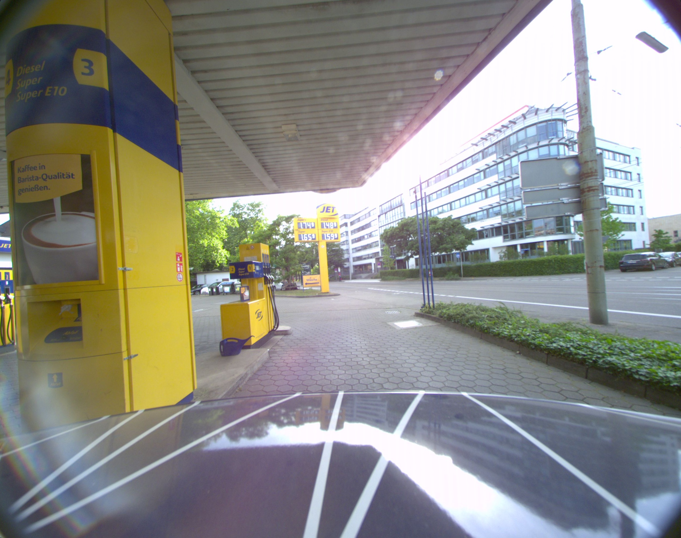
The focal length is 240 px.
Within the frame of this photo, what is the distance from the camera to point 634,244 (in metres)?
43.5

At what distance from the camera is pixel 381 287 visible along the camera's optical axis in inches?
1058

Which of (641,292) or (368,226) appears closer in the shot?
(641,292)

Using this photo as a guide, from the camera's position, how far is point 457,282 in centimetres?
2575

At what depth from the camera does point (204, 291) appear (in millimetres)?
28376

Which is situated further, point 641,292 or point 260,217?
point 260,217

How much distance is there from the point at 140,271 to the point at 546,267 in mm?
31604

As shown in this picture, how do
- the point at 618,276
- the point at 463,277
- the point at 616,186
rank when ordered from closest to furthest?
the point at 618,276 < the point at 463,277 < the point at 616,186

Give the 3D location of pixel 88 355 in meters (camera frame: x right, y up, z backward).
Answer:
(-1.87, -0.62, -1.77)

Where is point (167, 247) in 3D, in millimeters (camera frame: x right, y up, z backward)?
(-1861, 254, -2553)

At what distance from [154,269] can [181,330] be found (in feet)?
2.39

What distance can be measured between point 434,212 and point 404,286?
2818 centimetres

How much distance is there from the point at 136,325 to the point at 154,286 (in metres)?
0.40

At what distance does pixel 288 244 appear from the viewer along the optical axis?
1020 inches

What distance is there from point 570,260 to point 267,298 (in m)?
30.0

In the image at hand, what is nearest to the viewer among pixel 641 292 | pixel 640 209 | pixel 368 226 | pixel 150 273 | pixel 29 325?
pixel 29 325

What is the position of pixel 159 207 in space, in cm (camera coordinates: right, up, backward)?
(-189, 67, -247)

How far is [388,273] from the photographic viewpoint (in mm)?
49375

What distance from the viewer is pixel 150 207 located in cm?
236

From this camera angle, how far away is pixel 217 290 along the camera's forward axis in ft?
89.7

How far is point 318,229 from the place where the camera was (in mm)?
20810

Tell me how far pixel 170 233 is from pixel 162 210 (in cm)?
25
